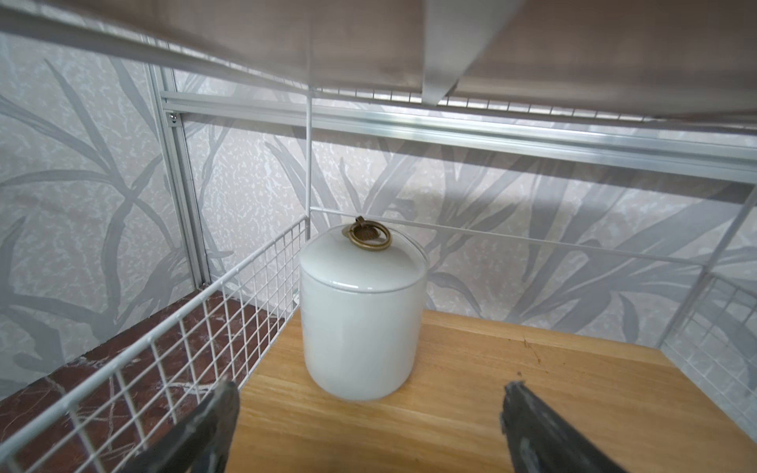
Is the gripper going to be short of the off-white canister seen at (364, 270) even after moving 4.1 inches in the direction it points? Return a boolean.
False

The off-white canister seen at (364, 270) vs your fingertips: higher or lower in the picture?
Higher

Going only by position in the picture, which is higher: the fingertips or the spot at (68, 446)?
The fingertips

